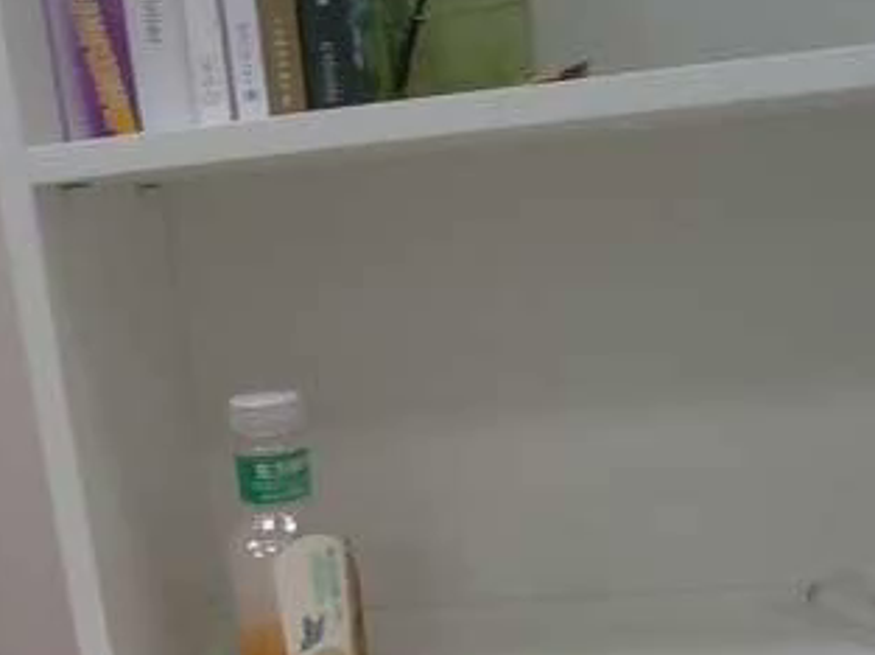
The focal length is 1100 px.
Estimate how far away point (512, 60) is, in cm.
61.1
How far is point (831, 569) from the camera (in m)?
0.788
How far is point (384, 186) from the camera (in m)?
0.757
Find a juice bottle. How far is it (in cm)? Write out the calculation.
Pixel: (289, 566)
Edge pixels: (232, 578), (354, 566)
Apparent size = √((354 - 232)² + (578 - 566)²) = 123 px
Physical size ≈ 6.9 cm
Distance = focal length × physical size / apparent size = 1100 × 6.9 / 123 = 61.7 cm
